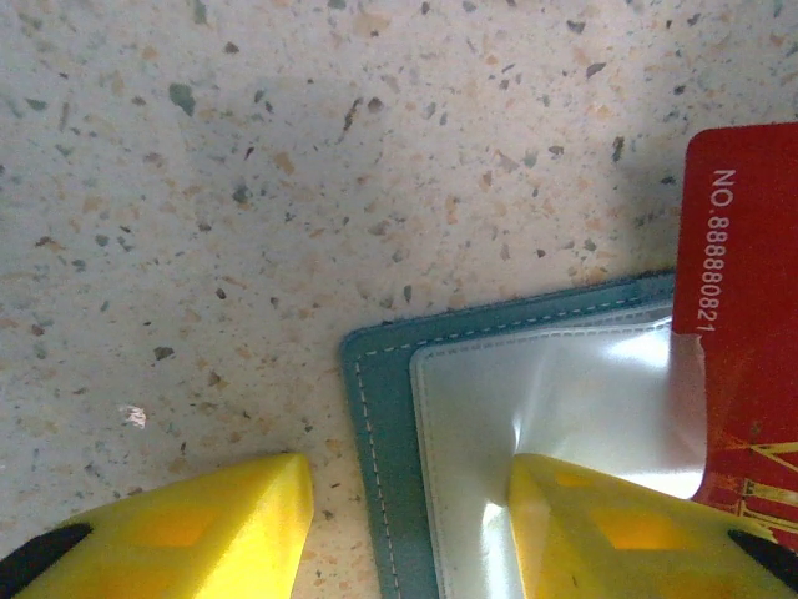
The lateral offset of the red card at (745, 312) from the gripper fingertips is 5.8 cm to the right.
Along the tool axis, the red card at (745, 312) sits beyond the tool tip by 0.6 cm.
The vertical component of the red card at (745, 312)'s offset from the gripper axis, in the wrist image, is 3.3 cm up.
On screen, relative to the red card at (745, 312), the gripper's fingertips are lower.
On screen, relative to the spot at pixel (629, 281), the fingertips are lower.
